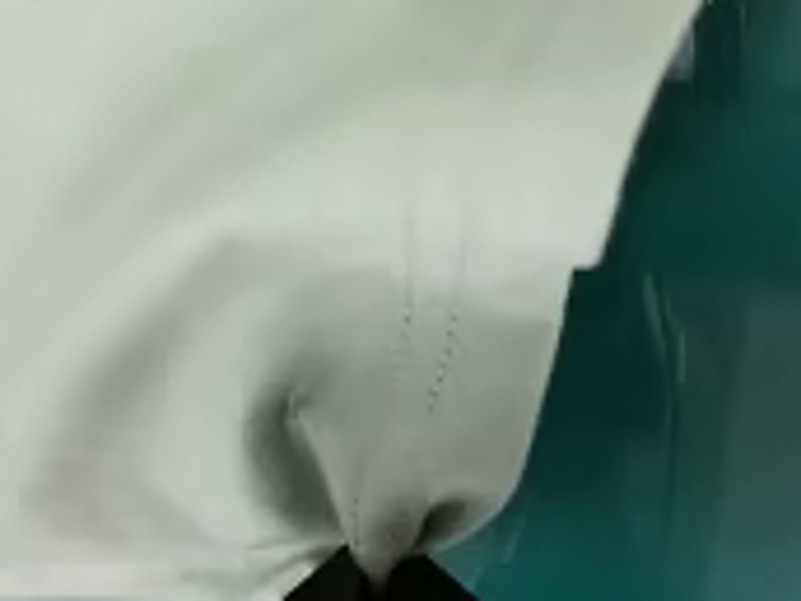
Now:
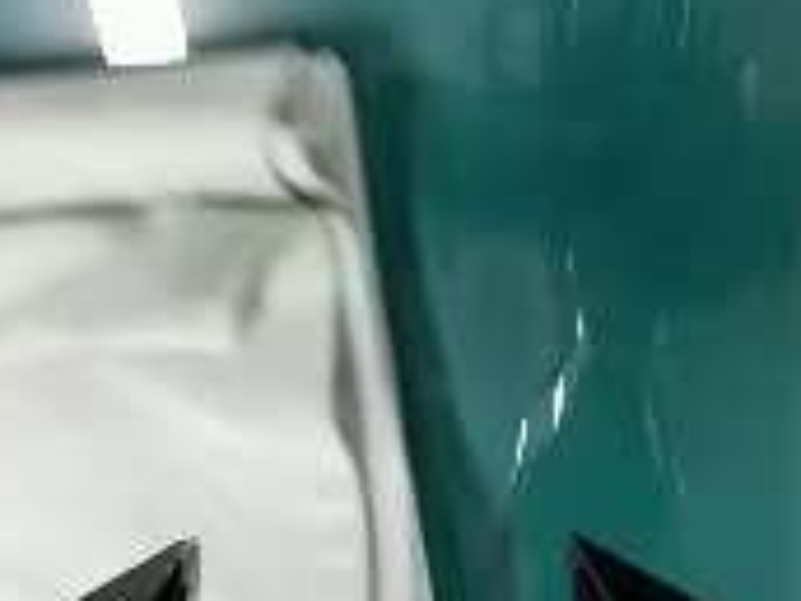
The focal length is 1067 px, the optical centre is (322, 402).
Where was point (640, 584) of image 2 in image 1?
on the gripper
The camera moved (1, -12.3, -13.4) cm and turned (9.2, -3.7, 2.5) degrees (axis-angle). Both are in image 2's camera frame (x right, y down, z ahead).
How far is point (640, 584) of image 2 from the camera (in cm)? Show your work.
Match in image 1: it moves with the camera, so can't triangulate
Estimated depth ≈ 14.3 cm
